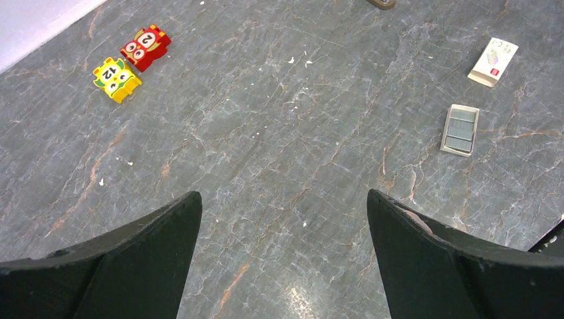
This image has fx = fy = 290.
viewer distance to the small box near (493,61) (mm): 336
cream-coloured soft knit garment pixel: not in frame
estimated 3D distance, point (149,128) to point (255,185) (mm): 184
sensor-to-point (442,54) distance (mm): 368
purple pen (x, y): not visible
